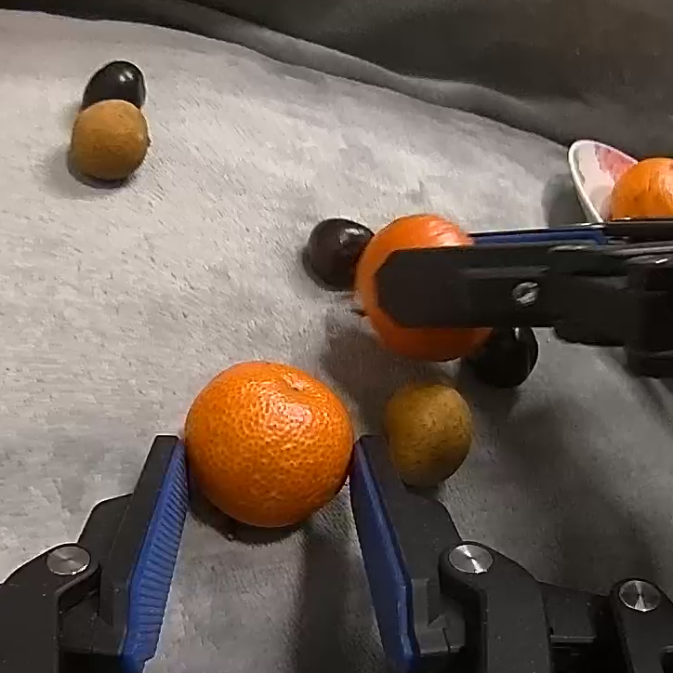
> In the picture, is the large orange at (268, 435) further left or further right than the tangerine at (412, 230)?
left
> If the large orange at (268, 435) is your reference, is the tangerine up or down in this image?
up
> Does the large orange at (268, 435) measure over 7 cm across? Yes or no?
no
